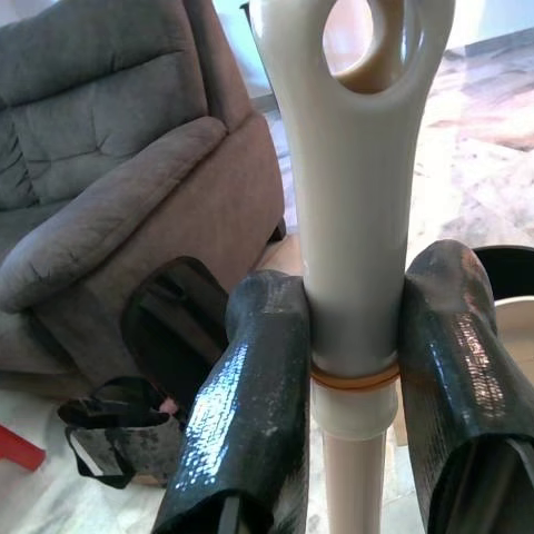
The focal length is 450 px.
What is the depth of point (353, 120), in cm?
6.5
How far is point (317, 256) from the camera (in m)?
0.08
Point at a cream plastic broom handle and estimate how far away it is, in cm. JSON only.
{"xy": [352, 122], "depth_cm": 6.5}
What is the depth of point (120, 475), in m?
0.92
